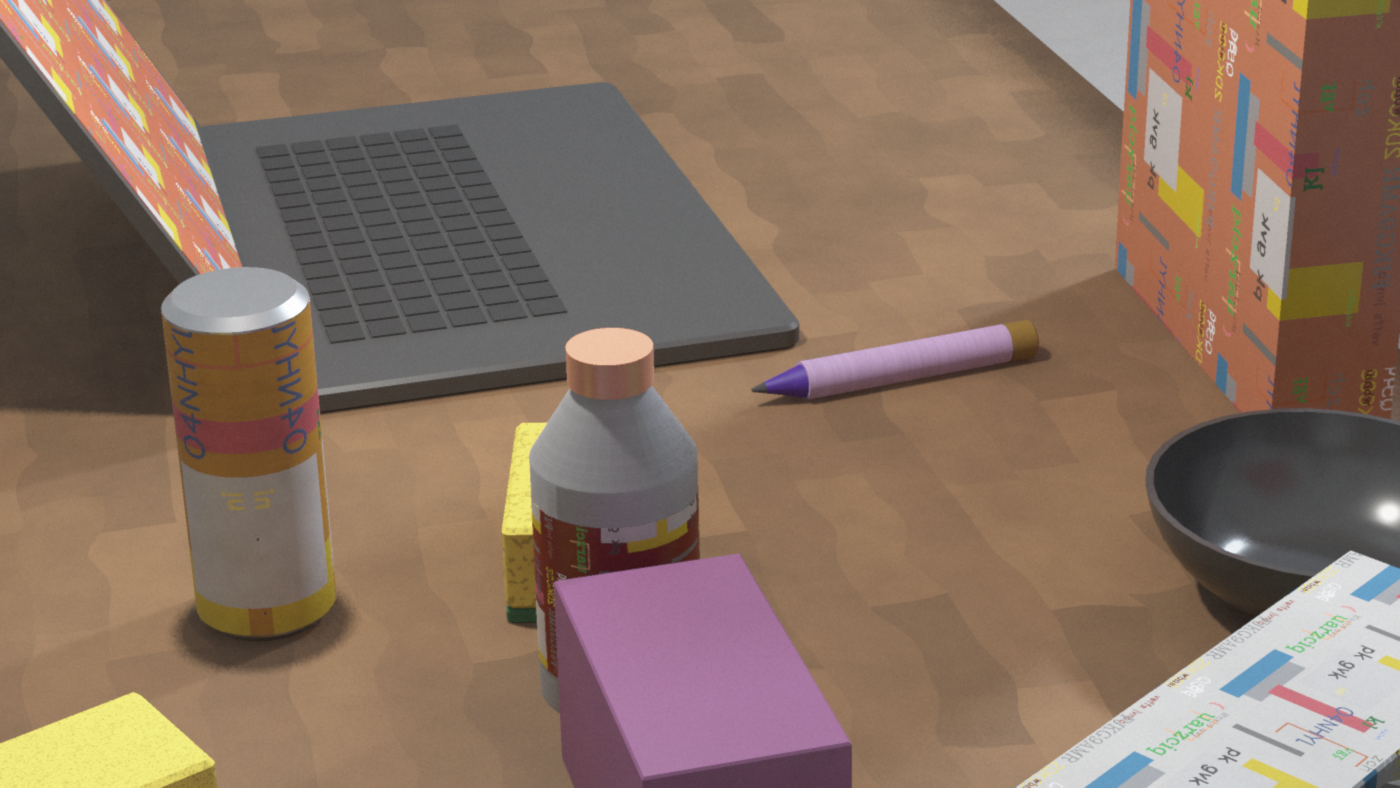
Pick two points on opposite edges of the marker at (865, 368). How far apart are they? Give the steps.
True size: about 13.7 cm
Endpoints: (752, 390), (1037, 336)
Apparent size = sqrt((1037 - 752)^2 + (390 - 336)^2) = 290 px
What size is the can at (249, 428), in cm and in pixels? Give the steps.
True size: about 14.0 cm
Endpoints: (231, 268), (274, 639)
Apparent size = sqrt((274 - 231)^2 + (639 - 268)^2) = 373 px
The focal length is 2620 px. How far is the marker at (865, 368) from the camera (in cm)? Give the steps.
Depth = focal length * true size / apparent size = 2620 * 13.7 / 290 = 123.8 cm
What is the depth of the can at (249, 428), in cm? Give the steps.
Depth = focal length * true size / apparent size = 2620 * 14.0 / 373 = 98.3 cm
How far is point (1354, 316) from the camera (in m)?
1.095
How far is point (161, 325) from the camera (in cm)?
124.5
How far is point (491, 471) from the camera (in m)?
1.105
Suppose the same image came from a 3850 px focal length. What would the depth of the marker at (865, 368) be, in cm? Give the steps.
Depth = focal length * true size / apparent size = 3850 * 13.7 / 290 = 181.9 cm
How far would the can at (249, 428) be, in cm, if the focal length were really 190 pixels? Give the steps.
Depth = focal length * true size / apparent size = 190 * 14.0 / 373 = 7.1 cm
